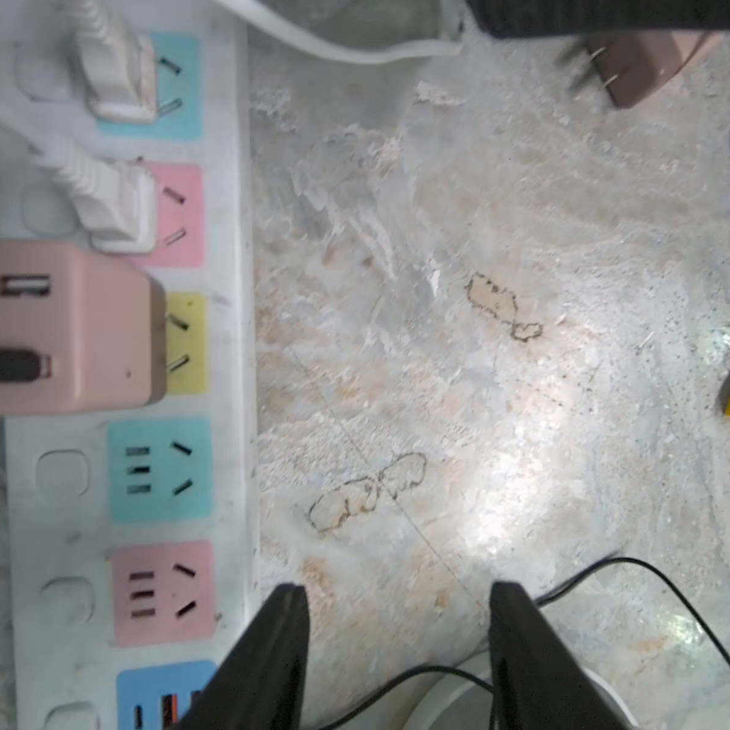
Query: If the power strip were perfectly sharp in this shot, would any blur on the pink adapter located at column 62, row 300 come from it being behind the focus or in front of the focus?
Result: in front of the focus
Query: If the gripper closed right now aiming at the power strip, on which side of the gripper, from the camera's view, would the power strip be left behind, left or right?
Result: left
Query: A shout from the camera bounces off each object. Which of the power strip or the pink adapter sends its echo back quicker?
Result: the pink adapter
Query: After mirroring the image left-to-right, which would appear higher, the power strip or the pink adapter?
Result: the pink adapter
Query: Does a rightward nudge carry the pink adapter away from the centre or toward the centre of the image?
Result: toward the centre
